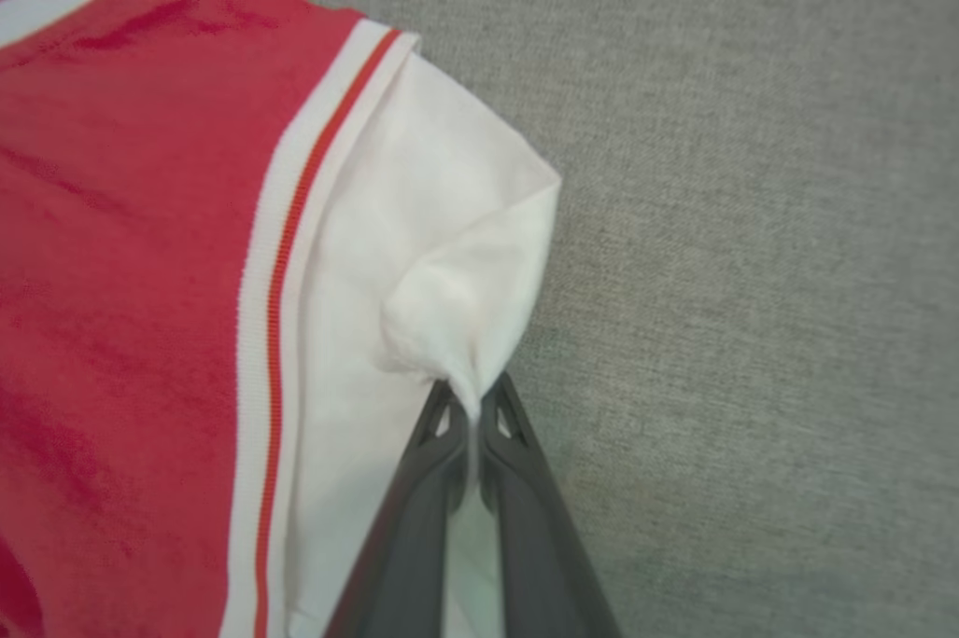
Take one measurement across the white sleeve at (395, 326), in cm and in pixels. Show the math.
Actual span ≈ 12.0 cm
Endpoints: (287, 552), (496, 116)
Span in pixels = √((496 − 287)² + (552 − 116)²) = 484 px
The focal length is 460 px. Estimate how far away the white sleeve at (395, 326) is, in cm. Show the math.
Depth = focal length × actual span / span in pixels = 460 × 12.0 / 484 = 11.4 cm
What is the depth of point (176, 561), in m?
0.121
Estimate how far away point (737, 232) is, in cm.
10.9
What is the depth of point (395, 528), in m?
0.063
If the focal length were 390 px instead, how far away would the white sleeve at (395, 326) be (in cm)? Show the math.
Depth = focal length × actual span / span in pixels = 390 × 12.0 / 484 = 9.7 cm
